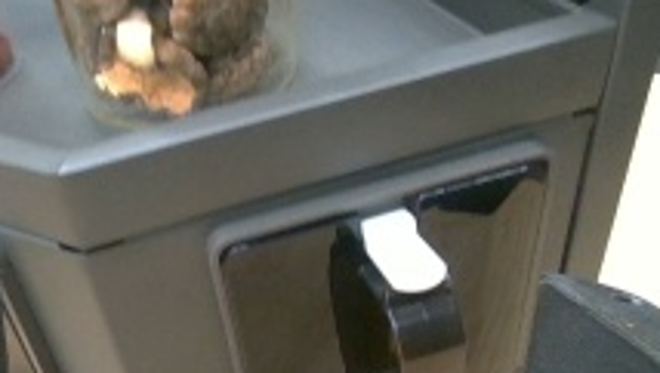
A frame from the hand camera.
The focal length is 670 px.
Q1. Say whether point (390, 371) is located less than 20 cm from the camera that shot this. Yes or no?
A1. yes

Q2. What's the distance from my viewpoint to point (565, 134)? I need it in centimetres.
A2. 17.5 cm

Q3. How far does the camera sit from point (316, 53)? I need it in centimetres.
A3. 21.0 cm

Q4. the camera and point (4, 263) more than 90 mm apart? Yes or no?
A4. yes

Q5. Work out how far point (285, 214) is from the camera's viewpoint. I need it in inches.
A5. 6.0 in

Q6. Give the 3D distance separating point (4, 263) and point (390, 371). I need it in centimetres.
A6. 9.8 cm

